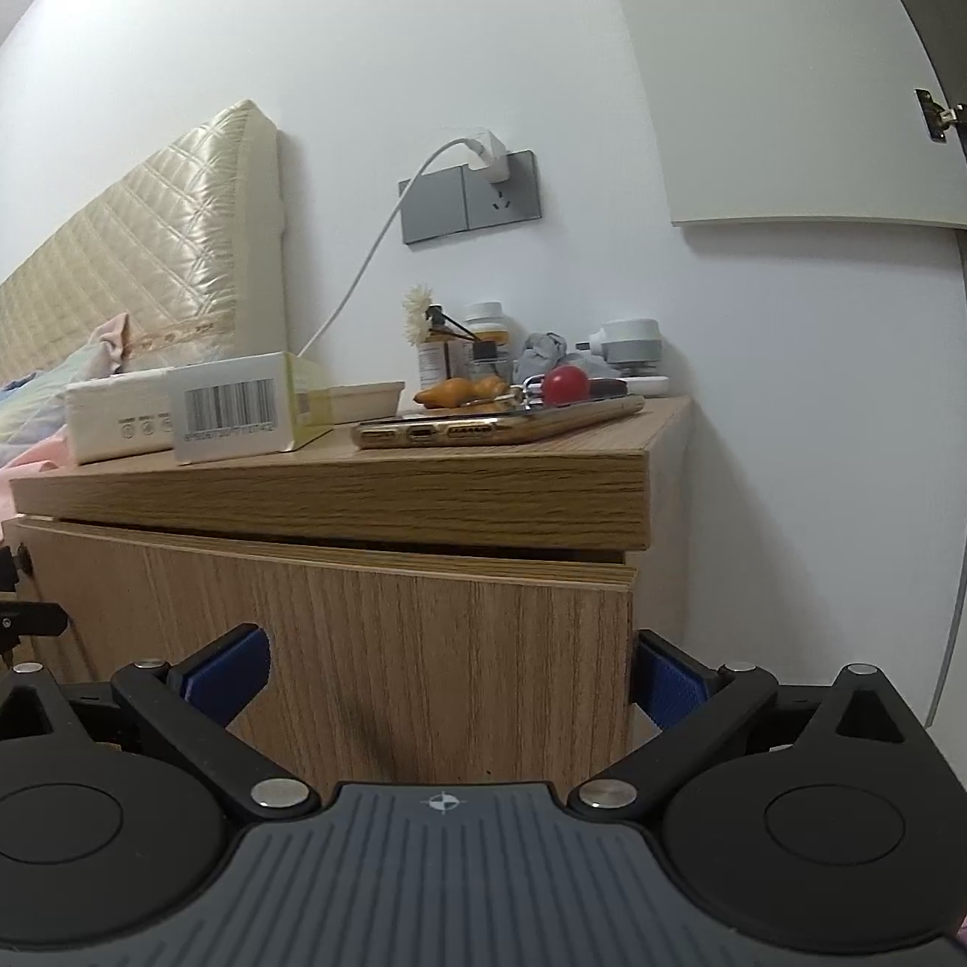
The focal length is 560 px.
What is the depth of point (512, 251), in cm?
56.9
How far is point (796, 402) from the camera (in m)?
0.467
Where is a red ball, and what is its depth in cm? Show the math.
Position in the image: (567, 384)
Edges: (541, 384), (588, 384)
Size in the image = 588 - 541 = 47 px
Real size: about 3.3 cm
Distance from the camera = focal length * real size / size in the image = 560 * 3.3 / 47 = 39.3 cm
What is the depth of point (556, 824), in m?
0.051
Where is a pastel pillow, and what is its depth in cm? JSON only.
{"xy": [30, 414], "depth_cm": 57.1}
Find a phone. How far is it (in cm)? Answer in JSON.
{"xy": [525, 425], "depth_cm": 16.1}
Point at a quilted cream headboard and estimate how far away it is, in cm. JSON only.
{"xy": [178, 246], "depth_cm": 63.1}
